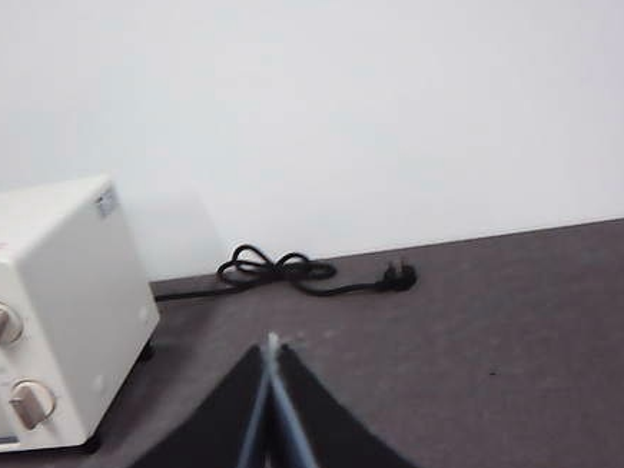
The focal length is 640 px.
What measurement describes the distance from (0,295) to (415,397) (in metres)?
0.352

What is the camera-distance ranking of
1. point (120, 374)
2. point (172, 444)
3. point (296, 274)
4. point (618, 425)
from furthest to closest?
point (296, 274), point (120, 374), point (618, 425), point (172, 444)

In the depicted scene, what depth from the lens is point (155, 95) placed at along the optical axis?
2.600ft

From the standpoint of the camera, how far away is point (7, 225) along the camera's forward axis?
55.9 centimetres

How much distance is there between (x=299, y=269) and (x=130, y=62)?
0.332 meters

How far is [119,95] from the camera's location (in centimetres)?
79.6

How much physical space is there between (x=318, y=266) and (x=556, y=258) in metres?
0.278

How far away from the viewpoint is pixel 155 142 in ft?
2.686

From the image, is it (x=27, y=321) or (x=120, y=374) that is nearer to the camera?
(x=27, y=321)

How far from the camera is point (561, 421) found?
0.506 metres

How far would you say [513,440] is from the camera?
0.496m

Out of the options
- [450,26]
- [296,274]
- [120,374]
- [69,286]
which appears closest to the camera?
[69,286]

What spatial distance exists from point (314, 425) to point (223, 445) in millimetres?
14

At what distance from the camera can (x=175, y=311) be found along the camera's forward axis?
31.54 inches

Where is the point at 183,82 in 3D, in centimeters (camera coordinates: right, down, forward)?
(-15.7, -18.6, 78.4)

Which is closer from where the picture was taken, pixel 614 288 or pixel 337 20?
pixel 614 288

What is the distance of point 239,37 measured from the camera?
29.83 inches

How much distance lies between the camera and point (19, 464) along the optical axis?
22.53 inches

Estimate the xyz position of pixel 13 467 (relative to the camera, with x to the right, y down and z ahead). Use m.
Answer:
(-0.269, 0.211, 0.570)

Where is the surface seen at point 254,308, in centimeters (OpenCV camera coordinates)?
(-7.0, 9.0, 77.0)

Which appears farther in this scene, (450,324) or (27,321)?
(450,324)

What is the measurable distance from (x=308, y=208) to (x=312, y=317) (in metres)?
0.170

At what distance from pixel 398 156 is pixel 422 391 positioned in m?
0.327
